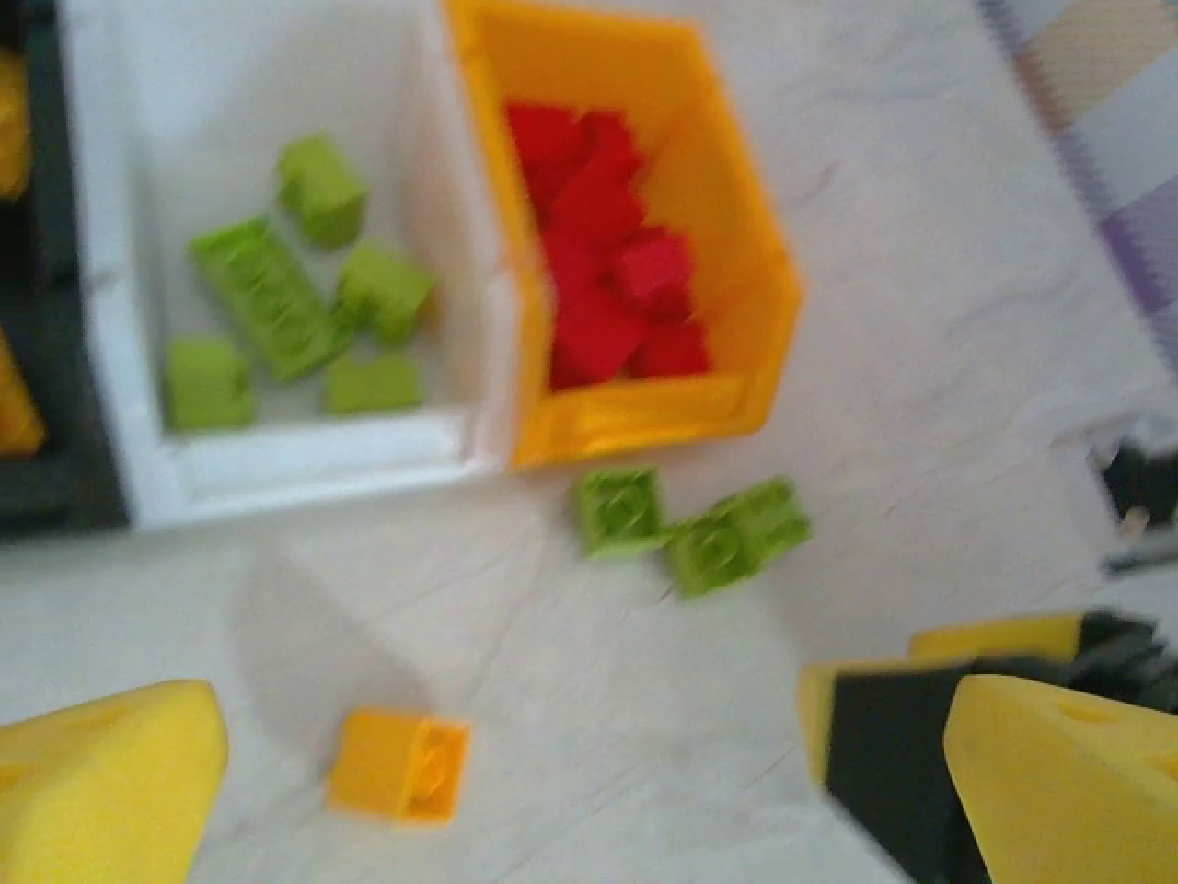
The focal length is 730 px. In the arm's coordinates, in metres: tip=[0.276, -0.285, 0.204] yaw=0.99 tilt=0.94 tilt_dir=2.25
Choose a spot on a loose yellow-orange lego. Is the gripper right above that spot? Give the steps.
Loose yellow-orange lego: pixel (400, 763)
Where the gripper would land: (387, 746)
Gap right in the image: about 0.005 m
Gap up in the image: about -0.005 m
Image right, in the arm's axes = (cos(yaw), sin(yaw)) = (cos(0.99), sin(0.99)) = (0.549, 0.836)
Image up, in the arm's axes = (-sin(yaw), cos(yaw)) = (-0.836, 0.549)
Move = gap right * image right + gap up * image up = 0.005 * (0.549, 0.836) + (-0.005) * (-0.836, 0.549) = (0.007, 0.001) m
New position = tip + move = (0.276, -0.285) + (0.007, 0.001) = (0.283, -0.284) m
Length of the move = sqrt(0.007^2 + 0.001^2) = 0.007 m
Lined up (within 0.02 m)? 0.007 < 0.02, so yes
